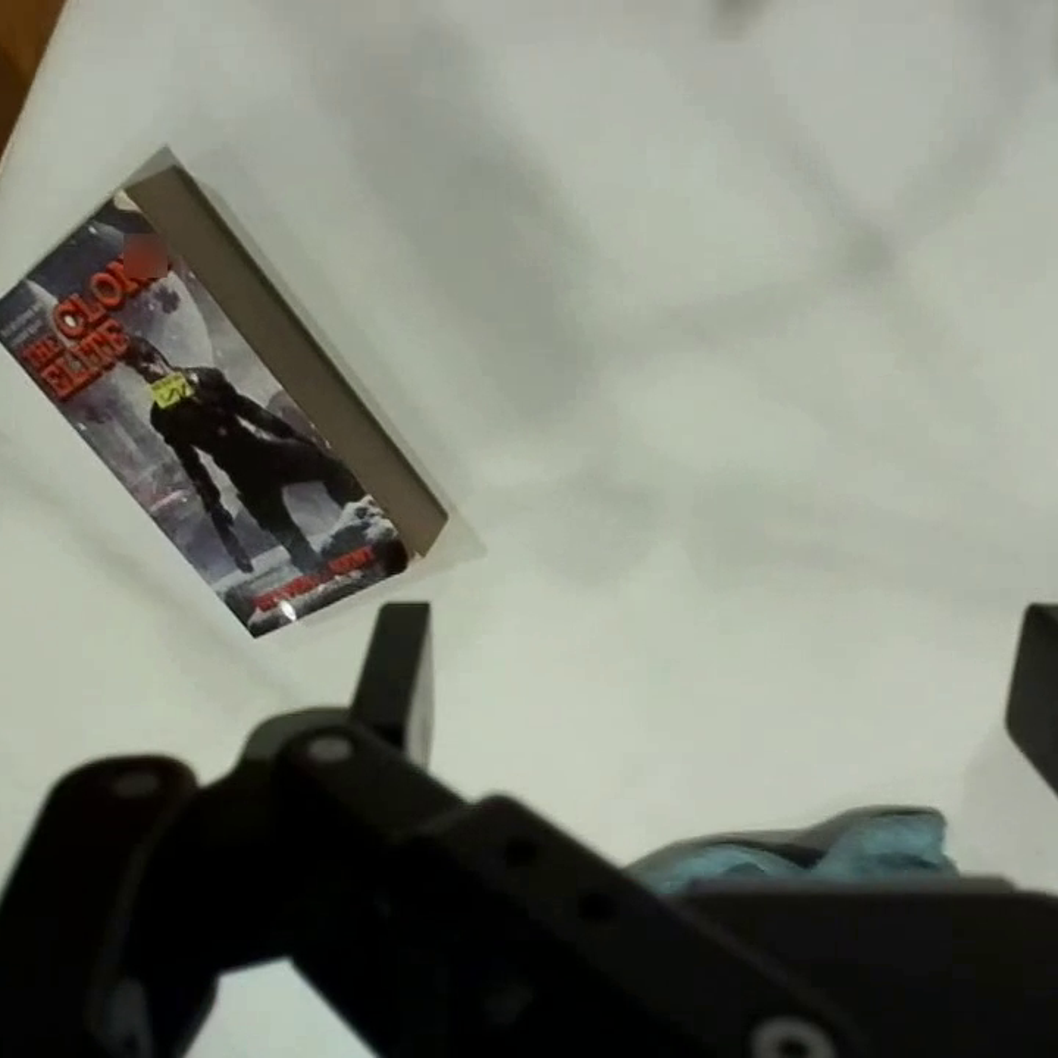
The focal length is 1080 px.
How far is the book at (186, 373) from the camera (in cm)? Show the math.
Real span ≈ 16.9 cm
Endpoints: (73, 231), (359, 589)
Apparent span = sqrt((359 - 73)^2 + (589 - 231)^2) = 458 px
Depth = focal length * real span / apparent span = 1080 * 16.9 / 458 = 39.9 cm
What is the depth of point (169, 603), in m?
0.526
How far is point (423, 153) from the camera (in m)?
0.374
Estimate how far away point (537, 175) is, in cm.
36.6
